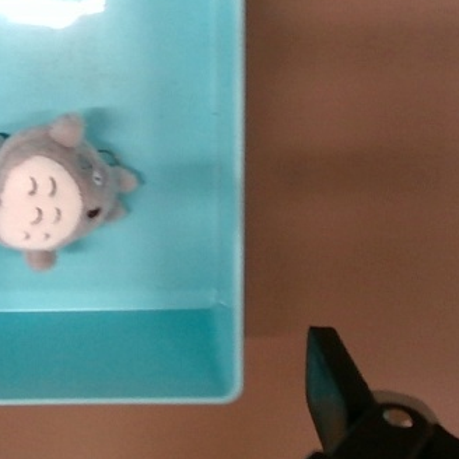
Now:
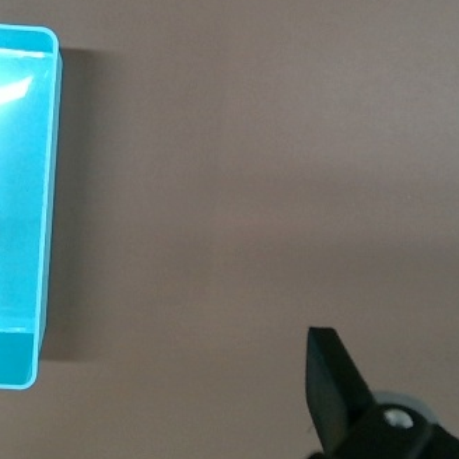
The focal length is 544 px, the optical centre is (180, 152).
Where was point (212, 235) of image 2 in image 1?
[444, 164]
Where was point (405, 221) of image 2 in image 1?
out of view
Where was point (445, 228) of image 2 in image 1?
out of view
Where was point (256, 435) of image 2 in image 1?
out of view
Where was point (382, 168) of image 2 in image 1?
out of view
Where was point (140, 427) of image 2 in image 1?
hidden
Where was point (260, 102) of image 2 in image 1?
out of view
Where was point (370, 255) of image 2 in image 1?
out of view
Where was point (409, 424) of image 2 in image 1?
on the gripper
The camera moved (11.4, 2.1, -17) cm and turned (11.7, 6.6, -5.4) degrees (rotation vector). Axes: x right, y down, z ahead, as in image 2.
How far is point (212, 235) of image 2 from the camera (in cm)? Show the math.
In image 1: (444, 164)
Lens distortion: small
Without the rotation = (444, 164) rotated by (-11.7, -6.6, 5.4) degrees = (369, 296)
Disparity in x = 369 − 212 = 157 px
Pixels from centre = 369 − 180 = 189 px
Depth = (focal length × move right − pixels from centre × move ahead) ÷ disparity = (544 × 11.4 − 189 × (-17)) ÷ 157 = (6201.6 − (-3213)) ÷ 157 = 9414.6 ÷ 157 = 60.0 cm
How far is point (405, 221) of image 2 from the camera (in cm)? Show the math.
In image 1: out of view, so can't triangulate
Depth by eye ≈ 60.7 cm
